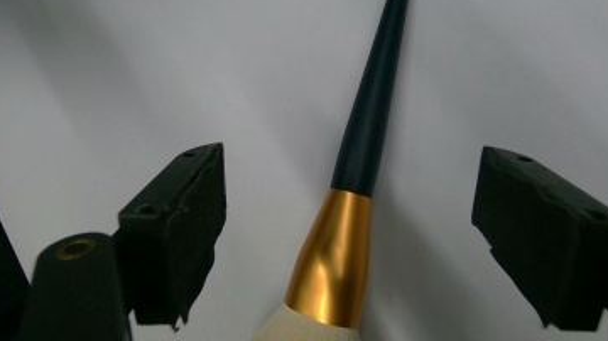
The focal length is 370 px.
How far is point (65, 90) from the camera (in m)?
0.194
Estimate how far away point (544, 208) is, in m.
0.073
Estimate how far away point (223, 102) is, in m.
0.174
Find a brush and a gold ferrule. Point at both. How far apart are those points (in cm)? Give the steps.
Brush: at (318, 314), depth: about 12.4 cm
Gold ferrule: at (328, 284), depth: about 12.8 cm
Difference in the image plane: about 1.0 cm
Depth difference = 12.8 - 12.4 = 0.4 cm
Distance = sqrt(difference in the image plane^2 + depth difference^2) = sqrt(1.0^2 + 0.4^2) = 1.1 cm
